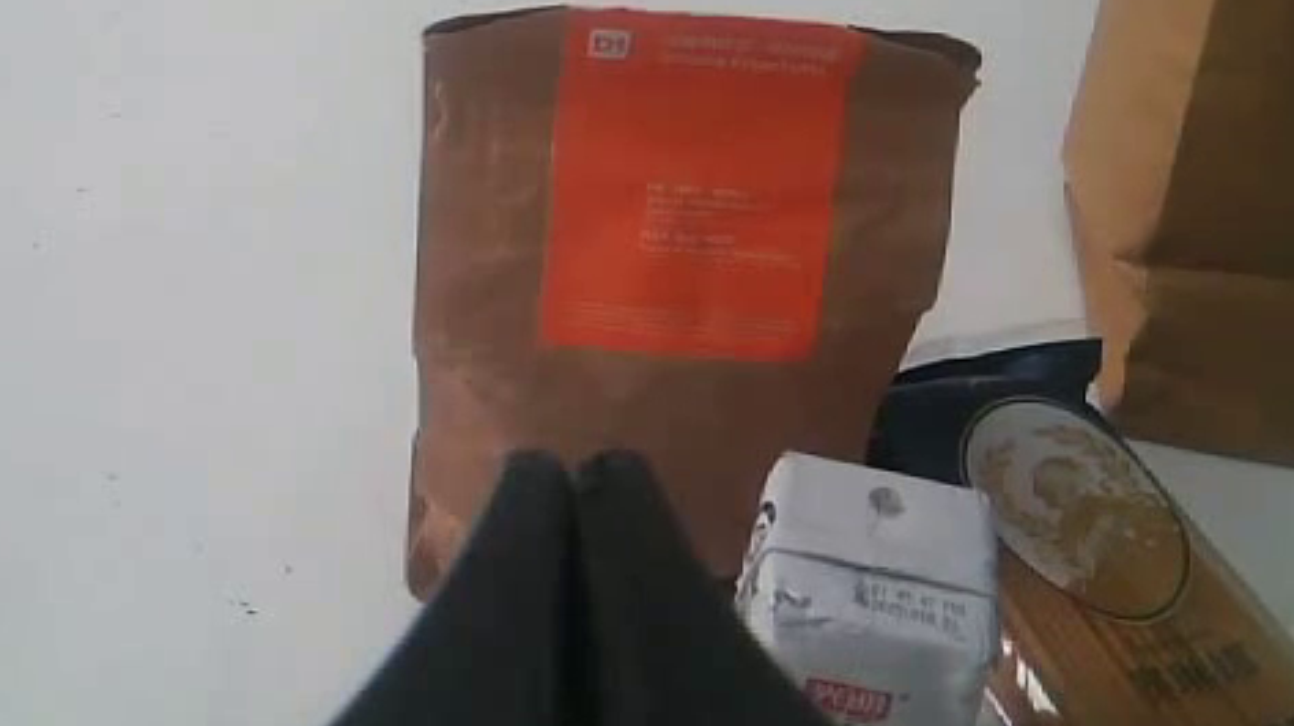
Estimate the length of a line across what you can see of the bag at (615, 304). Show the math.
Actual size ≈ 11.8 cm
Edges: (418, 297), (917, 317)
Apparent size = √((917 − 418)² + (317 − 297)²) = 499 px
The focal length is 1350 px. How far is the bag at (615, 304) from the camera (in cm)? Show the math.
Depth = focal length × actual size / apparent size = 1350 × 11.8 / 499 = 31.9 cm
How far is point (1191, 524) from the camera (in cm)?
36.8
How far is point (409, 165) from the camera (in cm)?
54.7
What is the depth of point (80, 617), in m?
0.36
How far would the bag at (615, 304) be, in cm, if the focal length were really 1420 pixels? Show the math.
Depth = focal length × actual size / apparent size = 1420 × 11.8 / 499 = 33.6 cm
